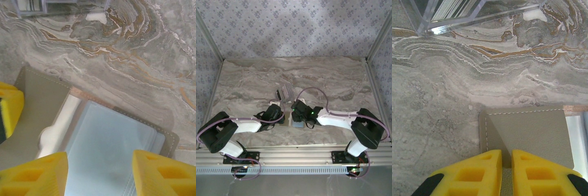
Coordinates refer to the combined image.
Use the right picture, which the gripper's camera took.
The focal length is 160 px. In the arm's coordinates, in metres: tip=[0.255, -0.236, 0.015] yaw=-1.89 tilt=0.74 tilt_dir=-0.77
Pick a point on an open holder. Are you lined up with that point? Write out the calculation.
Open holder: pixel (530, 134)
Spot straight below the gripper: (503, 157)
Gap right in the image: about 0.018 m
Gap up in the image: about 0.013 m
Image right, in the arm's axes = (cos(yaw), sin(yaw)) = (cos(-1.89), sin(-1.89)) = (-0.314, -0.949)
Image up, in the arm's axes = (-sin(yaw), cos(yaw)) = (0.949, -0.314)
Move = gap right * image right + gap up * image up = 0.018 * (-0.314, -0.949) + 0.013 * (0.949, -0.314) = (0.007, -0.021) m
New position = tip + move = (0.255, -0.236) + (0.007, -0.021) = (0.262, -0.257) m
Length of the move = sqrt(0.007^2 + (-0.021)^2) = 0.022 m
Lined up (within 0.02 m)? 0.022 >= 0.02, so no
